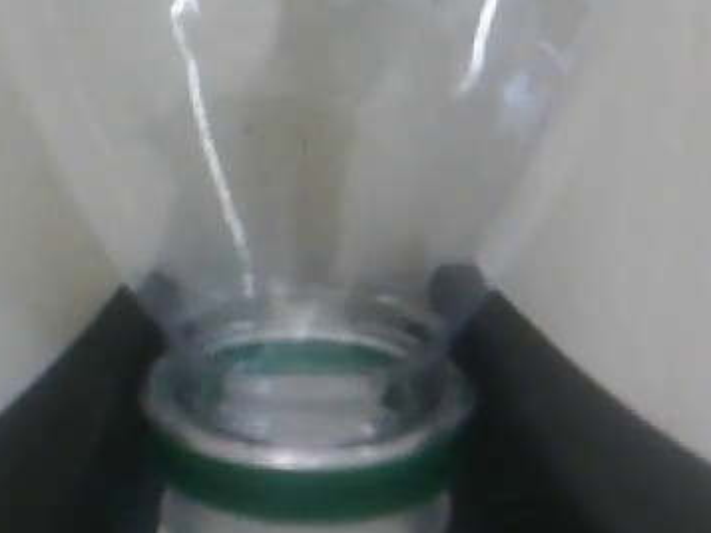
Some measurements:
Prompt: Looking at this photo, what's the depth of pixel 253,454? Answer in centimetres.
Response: approximately 10.4 cm

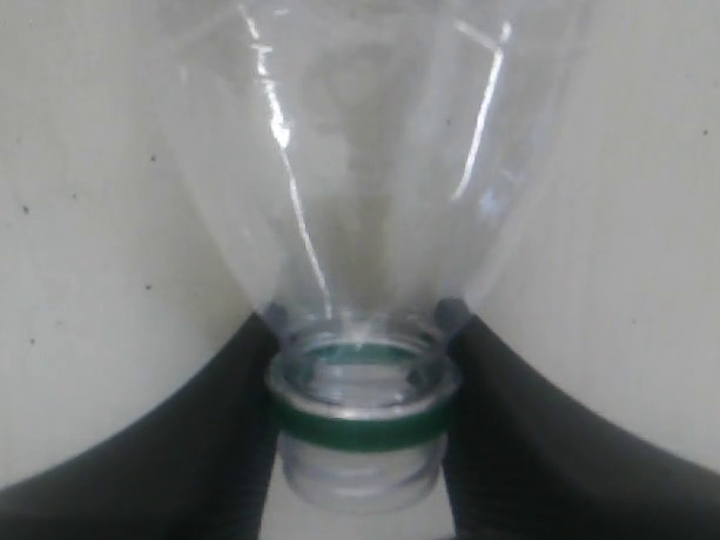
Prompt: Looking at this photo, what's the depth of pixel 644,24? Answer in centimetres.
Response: approximately 12.0 cm

